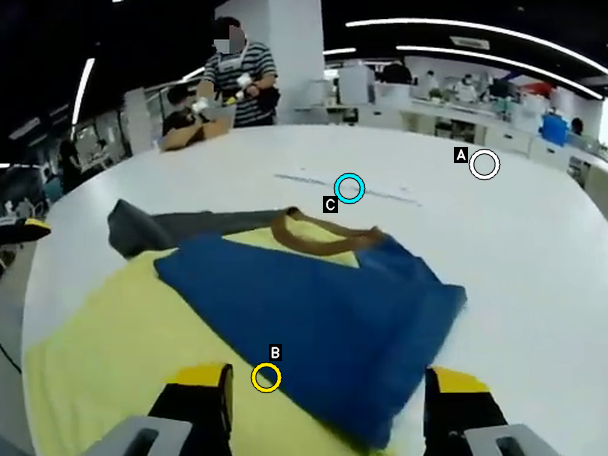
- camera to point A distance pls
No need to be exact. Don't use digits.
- Five hundred seven millimetres
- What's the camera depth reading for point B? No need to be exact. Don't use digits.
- One hundred forty millimetres
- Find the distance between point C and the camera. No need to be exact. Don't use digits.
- Four hundred seven millimetres
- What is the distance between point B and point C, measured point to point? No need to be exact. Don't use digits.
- Three hundred twenty-seven millimetres
